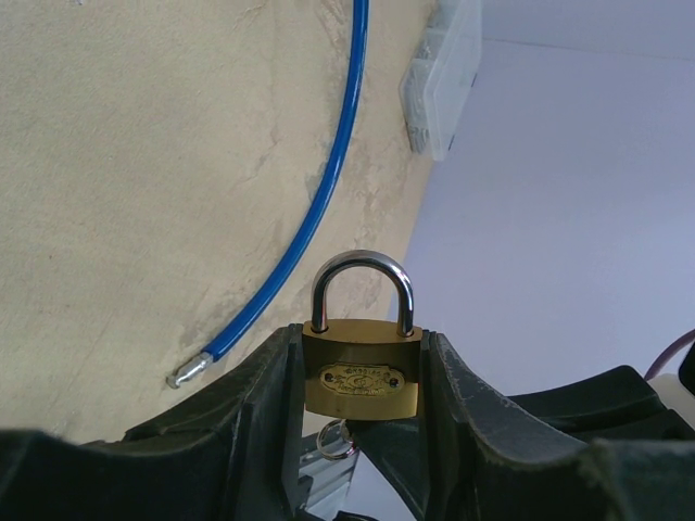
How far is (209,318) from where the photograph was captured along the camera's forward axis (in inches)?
12.97

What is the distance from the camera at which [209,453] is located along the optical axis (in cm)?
6.3

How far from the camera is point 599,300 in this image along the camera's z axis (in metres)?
0.662

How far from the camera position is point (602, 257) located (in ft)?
2.218

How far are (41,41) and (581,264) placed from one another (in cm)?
69.1

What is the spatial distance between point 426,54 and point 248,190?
335mm

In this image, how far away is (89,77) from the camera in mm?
212

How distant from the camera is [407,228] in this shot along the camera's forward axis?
2.350 feet

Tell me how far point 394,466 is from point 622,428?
8.8 cm

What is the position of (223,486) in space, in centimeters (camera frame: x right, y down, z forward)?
(-1.7, 3.2, 6.7)

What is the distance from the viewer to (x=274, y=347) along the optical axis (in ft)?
0.400

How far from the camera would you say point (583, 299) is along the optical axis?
0.670m

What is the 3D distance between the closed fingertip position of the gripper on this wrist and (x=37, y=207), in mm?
154

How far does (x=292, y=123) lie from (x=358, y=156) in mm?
136

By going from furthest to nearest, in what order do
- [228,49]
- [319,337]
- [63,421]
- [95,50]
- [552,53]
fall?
[552,53] > [228,49] > [63,421] > [95,50] > [319,337]

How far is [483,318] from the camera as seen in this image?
0.714m

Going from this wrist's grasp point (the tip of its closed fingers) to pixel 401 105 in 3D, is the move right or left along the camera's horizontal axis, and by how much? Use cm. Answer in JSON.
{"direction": "right", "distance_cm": 6.0}

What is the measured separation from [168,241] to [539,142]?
26.17 inches

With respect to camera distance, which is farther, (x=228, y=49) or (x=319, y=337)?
(x=228, y=49)

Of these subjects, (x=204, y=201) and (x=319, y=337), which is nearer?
(x=319, y=337)

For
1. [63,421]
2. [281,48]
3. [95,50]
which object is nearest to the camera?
[95,50]

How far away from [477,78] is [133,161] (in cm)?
72.9

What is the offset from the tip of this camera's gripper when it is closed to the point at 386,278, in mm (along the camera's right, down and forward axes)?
(52, 0, 528)

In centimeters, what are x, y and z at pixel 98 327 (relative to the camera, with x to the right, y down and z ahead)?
(-12.6, 3.4, 24.9)

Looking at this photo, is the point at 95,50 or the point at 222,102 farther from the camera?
the point at 222,102

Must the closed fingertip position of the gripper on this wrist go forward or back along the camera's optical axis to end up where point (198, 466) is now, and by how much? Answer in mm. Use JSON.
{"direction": "back", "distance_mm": 90}

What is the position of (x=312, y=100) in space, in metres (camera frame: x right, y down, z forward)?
(-0.027, -0.129, 0.380)
